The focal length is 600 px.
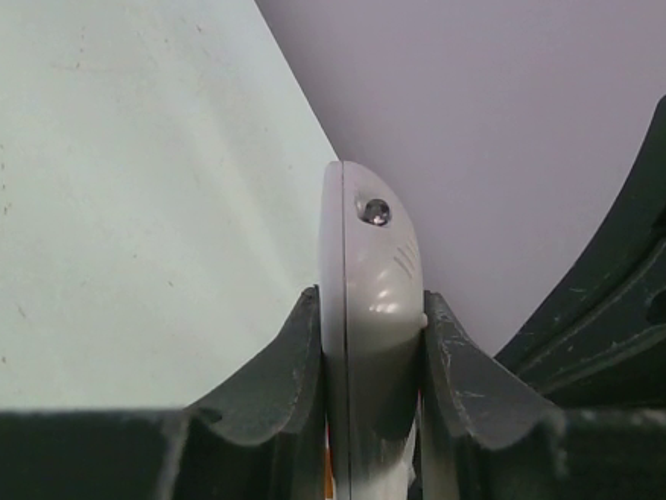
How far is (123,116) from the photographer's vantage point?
0.485m

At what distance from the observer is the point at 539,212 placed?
0.755m

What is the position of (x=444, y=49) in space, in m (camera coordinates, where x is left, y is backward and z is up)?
(-0.149, -0.770, 0.268)

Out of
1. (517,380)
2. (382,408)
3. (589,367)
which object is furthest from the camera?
(589,367)

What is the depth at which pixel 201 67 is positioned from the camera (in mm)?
616

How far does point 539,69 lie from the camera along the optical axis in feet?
2.374

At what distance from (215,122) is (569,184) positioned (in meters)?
0.443

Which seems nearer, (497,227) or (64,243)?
(64,243)

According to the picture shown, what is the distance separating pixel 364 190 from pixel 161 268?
1.159 ft

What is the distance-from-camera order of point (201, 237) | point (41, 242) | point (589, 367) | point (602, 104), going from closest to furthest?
point (589, 367) → point (41, 242) → point (201, 237) → point (602, 104)

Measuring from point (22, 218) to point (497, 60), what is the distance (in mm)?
592

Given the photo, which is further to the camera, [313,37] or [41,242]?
[313,37]

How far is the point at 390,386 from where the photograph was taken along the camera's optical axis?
0.365 ft

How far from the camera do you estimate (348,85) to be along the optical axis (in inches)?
32.95

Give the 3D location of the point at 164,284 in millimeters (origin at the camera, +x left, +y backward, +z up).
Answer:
(119, -440, -24)

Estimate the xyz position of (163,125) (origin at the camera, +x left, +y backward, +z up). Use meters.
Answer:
(0.146, -0.522, 0.108)

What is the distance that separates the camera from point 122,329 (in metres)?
0.392

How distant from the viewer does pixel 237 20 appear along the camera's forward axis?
2.419 feet

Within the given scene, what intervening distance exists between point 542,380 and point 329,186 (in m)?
0.081

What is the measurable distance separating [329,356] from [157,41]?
0.537m

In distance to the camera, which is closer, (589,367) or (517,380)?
(517,380)

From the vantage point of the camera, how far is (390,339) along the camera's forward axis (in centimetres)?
10.7

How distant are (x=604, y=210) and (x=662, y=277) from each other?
640mm
